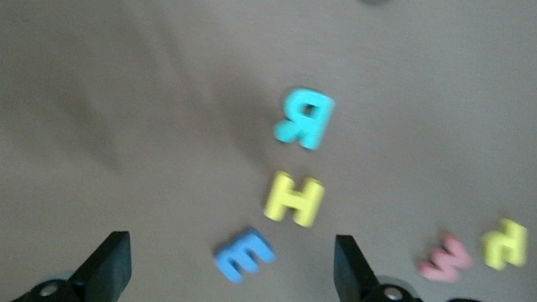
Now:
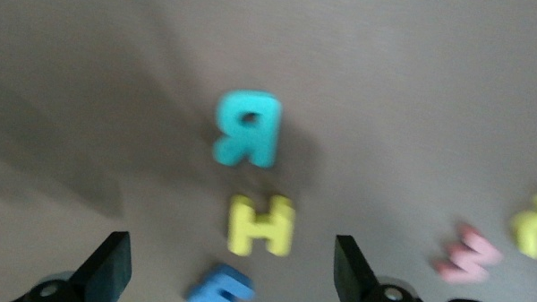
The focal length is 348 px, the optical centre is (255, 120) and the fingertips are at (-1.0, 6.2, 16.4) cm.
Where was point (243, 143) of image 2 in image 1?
[300, 128]
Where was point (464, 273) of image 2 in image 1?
[441, 273]
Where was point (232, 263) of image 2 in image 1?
[262, 227]
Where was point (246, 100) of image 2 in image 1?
[310, 96]
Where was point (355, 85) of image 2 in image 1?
[391, 103]
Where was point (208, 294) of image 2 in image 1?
[237, 251]
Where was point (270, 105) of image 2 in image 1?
[327, 103]
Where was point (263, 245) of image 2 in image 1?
[292, 215]
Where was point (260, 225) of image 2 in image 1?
[294, 197]
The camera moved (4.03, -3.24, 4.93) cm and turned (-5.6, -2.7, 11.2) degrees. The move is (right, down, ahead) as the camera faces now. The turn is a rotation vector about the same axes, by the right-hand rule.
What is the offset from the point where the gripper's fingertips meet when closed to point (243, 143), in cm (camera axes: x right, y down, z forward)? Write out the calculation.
In image 1: (300, 128)
Lens distortion: small
Without the rotation = (300, 128) rotated by (5.6, 2.7, -11.2) degrees = (314, 83)
Parallax in x = 314 − 243 = 71 px
Pixels from centre = 314 − 255 = 59 px
Depth = (focal length × move right − pixels from centre × move ahead) ÷ parallax = (348 × 4.03 − 59 × 4.93) ÷ 71 = (1402.44 − 290.87) ÷ 71 = 1111.57 ÷ 71 = 15.7 cm
Right of the camera = (x − centre x) × depth ÷ focal length = (243 − 255) × 15.7 ÷ 348 = -0.5 cm
Down from the camera = (y − centre y) × depth ÷ focal length = (143 − 120) × 15.7 ÷ 348 = 1.0 cm
Offset = (right, down, depth) − fingertips = (-0.5, 1.0, 15.7) − (-1.0, 6.2, 16.4) = (0.5, -5.2, -0.7) cm
Between the fingers? no
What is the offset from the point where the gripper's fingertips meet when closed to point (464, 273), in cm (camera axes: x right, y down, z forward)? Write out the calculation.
In image 1: (441, 273)
Lens distortion: small
Without the rotation = (441, 273) rotated by (5.6, 2.7, -11.2) degrees = (479, 198)
Parallax in y = 198 − 273 = -75 px
Pixels from centre = 198 − 120 = 78 px
Depth = (focal length × move down − pixels from centre × move ahead) ÷ parallax = (348 × (-3.24) − 78 × 4.93) ÷ (-75) = (-1127.52 − 384.54) ÷ (-75) = -1512.06 ÷ (-75) = 20.2 cm
Right of the camera ≈ 12.2 cm
Down from the camera ≈ 9.1 cm
Offset = (right, down, depth) − fingertips = (12.2, 9.1, 20.2) − (-1.0, 6.2, 16.4) = (13.2, 2.9, 3.8) cm
Between the fingers? no
